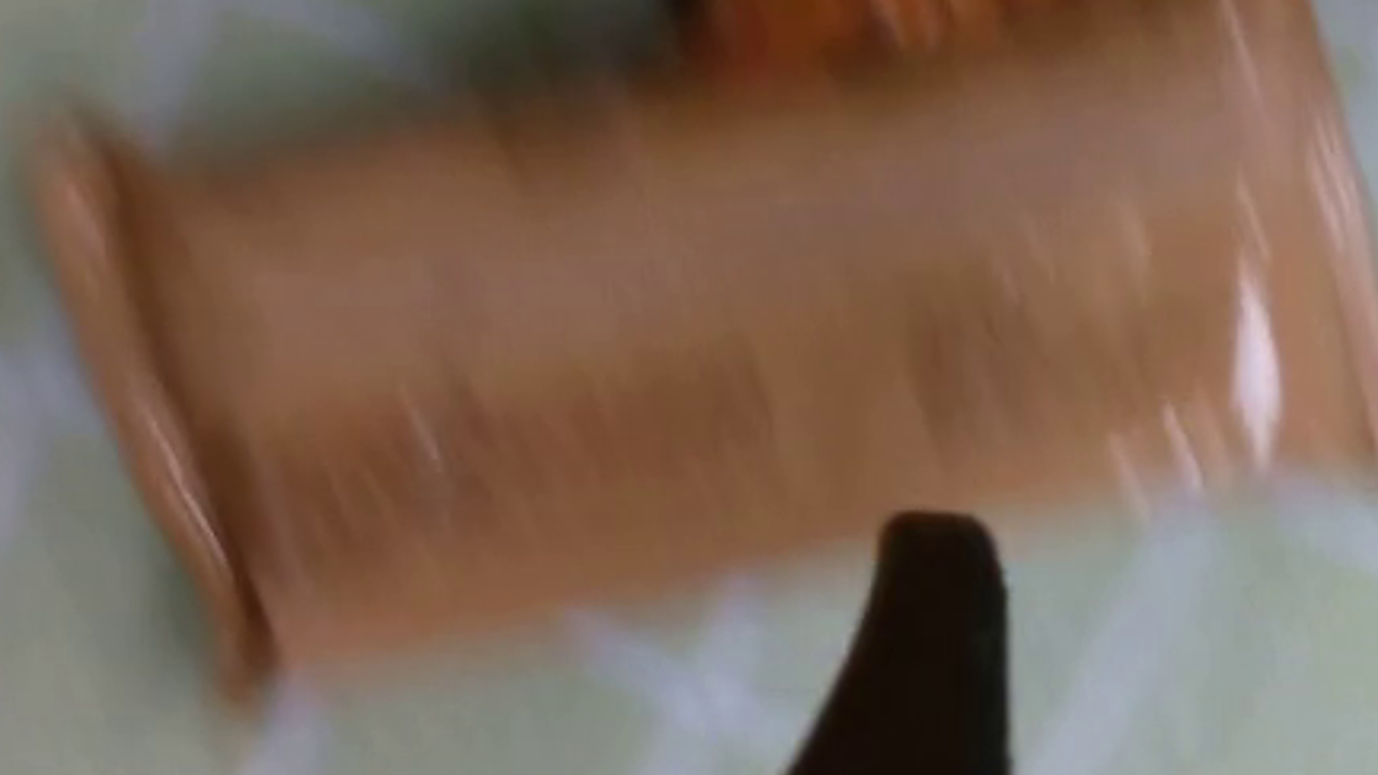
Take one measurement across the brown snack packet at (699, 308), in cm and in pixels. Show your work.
Real size ≈ 12.9 cm
Edge pixels: (108, 417), (1357, 187)
Size in the image = √((1357 − 108)² + (417 − 187)²) = 1270 px
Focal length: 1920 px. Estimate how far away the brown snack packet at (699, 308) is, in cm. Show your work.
Distance = focal length × real size ÷ size in the image = 1920 × 12.9 ÷ 1270 = 19.5 cm
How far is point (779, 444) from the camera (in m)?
0.194
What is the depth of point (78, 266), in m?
0.193
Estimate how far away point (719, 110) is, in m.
0.189
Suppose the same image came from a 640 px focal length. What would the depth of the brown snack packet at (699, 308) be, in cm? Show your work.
Distance = focal length × real size ÷ size in the image = 640 × 12.9 ÷ 1270 = 6.5 cm
